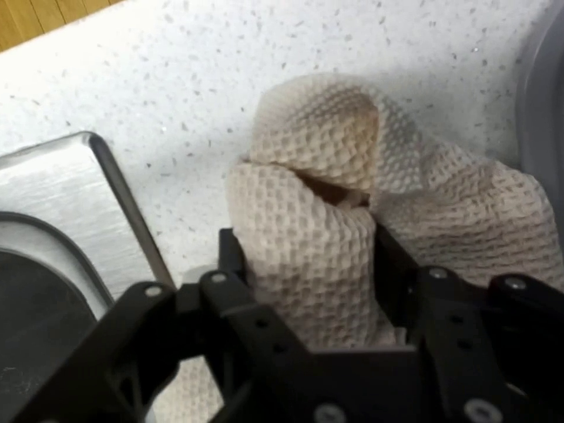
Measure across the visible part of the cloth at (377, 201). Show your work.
Real span: about 10.3 cm
Edge pixels: (240, 241), (505, 165)
Span in the image = sqrt((505 - 240)^2 + (241 - 165)^2) = 276 px
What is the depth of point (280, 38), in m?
0.172
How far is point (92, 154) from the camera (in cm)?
19.1
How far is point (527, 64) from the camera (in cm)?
15.2
